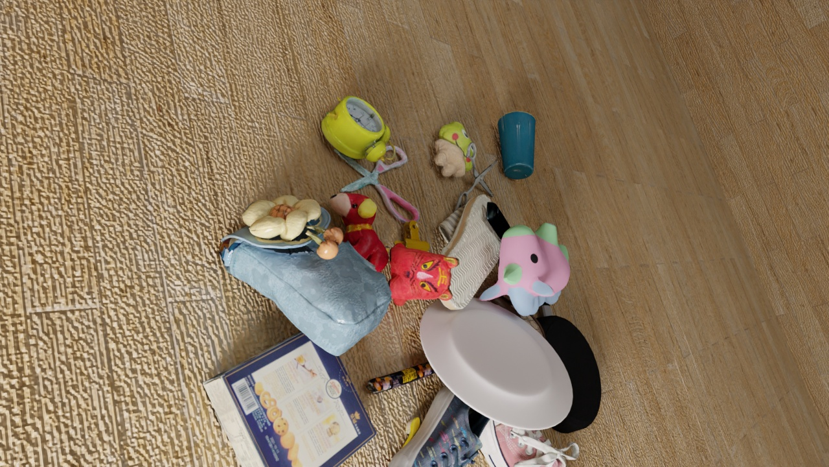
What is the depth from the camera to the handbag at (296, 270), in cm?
65.3
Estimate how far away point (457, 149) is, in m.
1.025
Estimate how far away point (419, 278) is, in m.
0.777
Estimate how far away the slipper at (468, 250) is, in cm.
95.3
